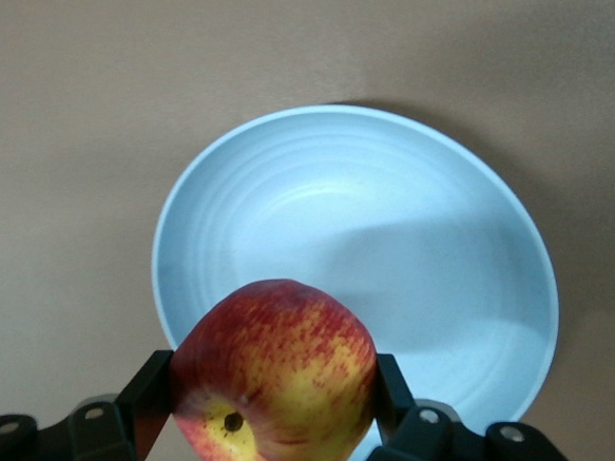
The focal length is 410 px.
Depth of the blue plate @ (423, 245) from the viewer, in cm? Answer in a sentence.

From where the picture was taken, the blue plate @ (423, 245) is about 19.6 centimeters away.

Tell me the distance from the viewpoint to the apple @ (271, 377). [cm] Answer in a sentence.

The apple @ (271, 377) lies at roughly 11.7 centimeters from the camera.

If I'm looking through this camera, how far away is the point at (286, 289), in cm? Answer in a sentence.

In camera coordinates, the point at (286, 289) has a depth of 14.2 centimeters.

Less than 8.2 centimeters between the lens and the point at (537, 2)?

Nope

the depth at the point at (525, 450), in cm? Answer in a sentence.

From where the picture was taken, the point at (525, 450) is about 9.6 centimeters away.

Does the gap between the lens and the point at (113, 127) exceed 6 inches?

Yep

